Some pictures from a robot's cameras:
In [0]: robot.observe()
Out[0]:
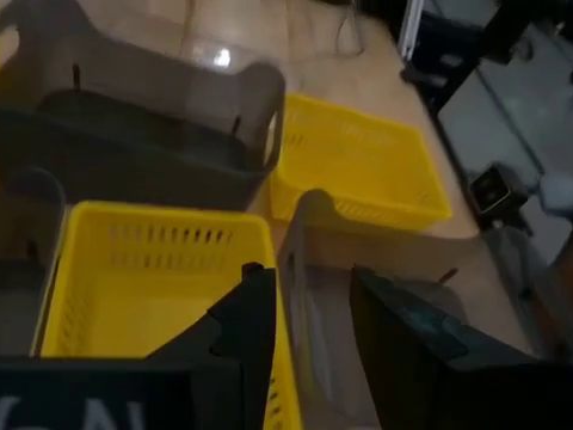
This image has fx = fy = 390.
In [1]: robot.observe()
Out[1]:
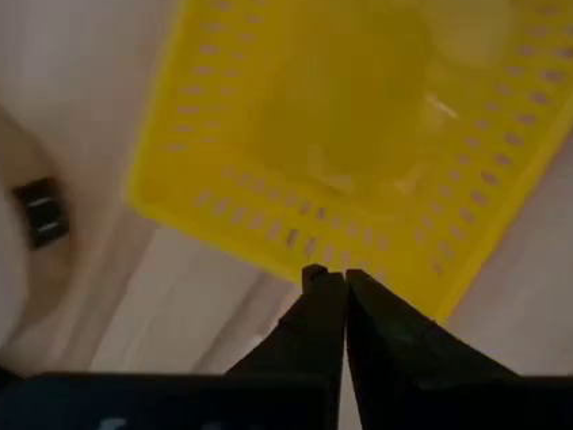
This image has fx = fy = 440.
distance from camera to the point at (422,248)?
15.6 centimeters.
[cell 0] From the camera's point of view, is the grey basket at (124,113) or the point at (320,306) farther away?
The grey basket at (124,113).
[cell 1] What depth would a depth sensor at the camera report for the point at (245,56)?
15.2 centimeters.
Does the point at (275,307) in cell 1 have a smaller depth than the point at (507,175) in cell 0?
Yes.
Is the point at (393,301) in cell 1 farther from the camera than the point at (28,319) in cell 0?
No.
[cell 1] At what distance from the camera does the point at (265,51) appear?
15.3 centimeters.
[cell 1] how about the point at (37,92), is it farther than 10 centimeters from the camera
Yes.
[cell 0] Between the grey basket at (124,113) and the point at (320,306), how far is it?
24.6 centimeters.
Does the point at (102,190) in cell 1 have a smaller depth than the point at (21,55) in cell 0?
Yes.
